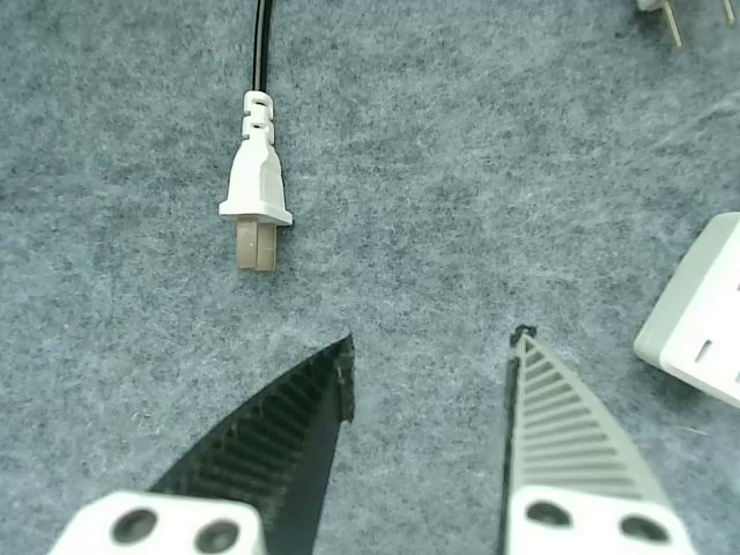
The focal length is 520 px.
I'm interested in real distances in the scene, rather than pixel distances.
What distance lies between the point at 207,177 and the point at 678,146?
0.142 m

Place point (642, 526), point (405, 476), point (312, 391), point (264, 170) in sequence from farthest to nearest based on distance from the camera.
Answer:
1. point (405, 476)
2. point (264, 170)
3. point (312, 391)
4. point (642, 526)

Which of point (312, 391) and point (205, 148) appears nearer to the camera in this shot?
point (312, 391)

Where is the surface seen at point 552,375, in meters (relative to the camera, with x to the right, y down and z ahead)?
(0.039, 0.021, 0.112)

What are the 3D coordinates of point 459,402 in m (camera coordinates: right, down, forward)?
(0.029, 0.040, 0.166)

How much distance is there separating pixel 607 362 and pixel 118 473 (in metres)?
0.164

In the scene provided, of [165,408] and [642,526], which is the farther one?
[165,408]

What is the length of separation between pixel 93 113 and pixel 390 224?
0.101 m

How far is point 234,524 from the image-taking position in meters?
0.070

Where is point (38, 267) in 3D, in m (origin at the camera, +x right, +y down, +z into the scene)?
(-0.110, -0.003, 0.174)

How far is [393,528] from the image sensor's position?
0.172 m

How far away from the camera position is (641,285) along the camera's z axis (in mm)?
158

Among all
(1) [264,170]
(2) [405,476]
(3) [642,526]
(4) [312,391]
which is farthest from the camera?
(2) [405,476]

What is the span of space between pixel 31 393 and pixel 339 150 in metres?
0.133

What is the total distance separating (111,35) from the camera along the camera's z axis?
165 millimetres

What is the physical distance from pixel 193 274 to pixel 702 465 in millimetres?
171

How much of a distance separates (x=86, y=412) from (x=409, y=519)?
11.4 cm

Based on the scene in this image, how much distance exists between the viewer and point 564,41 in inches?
6.03

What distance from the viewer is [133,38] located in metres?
0.164

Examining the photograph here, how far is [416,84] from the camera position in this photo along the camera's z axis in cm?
15.7

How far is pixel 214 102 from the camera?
0.164 meters

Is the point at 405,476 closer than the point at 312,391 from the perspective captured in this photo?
No

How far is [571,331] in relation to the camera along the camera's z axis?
0.161m
